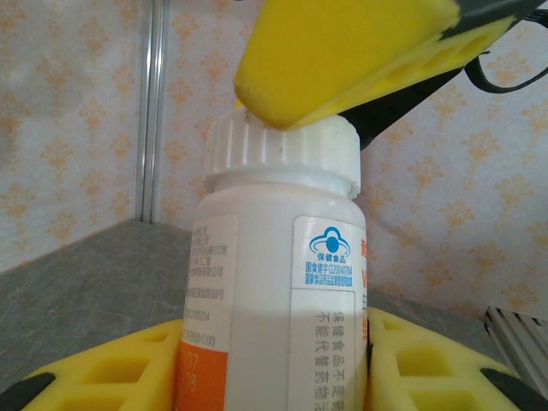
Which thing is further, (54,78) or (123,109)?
(123,109)

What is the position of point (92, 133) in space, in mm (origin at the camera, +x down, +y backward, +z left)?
(-129, -590, 312)

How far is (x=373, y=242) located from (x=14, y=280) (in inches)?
23.29

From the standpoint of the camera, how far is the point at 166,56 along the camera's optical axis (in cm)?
67.3

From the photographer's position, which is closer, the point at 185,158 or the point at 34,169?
the point at 34,169

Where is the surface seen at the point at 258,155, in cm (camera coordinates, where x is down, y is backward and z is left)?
(-1.1, -7.2, 0.2)

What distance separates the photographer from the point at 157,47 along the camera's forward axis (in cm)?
65.4

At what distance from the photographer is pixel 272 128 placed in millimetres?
72

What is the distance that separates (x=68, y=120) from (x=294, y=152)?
1.913 ft

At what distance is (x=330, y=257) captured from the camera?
0.067 metres

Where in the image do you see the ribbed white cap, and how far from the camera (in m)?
(282, 154), 0.071 m

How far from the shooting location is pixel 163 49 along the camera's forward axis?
660 mm

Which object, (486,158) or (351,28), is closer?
(351,28)

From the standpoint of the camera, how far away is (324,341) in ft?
0.209

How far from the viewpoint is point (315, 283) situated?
2.55 inches

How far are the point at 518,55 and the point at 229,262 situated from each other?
2.128 feet

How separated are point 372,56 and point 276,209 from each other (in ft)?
0.108

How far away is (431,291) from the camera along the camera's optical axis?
645 millimetres
